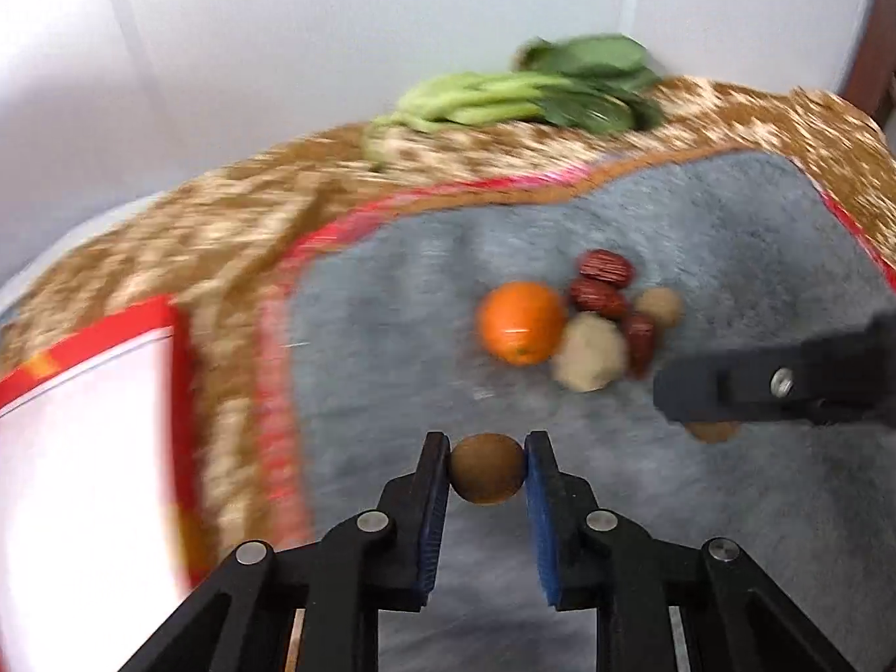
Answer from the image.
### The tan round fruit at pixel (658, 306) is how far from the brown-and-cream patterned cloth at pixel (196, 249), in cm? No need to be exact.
about 27 centimeters

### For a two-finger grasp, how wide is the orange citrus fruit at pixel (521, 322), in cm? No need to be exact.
about 4 centimeters

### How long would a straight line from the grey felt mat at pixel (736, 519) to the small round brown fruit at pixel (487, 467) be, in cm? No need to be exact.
about 11 centimeters

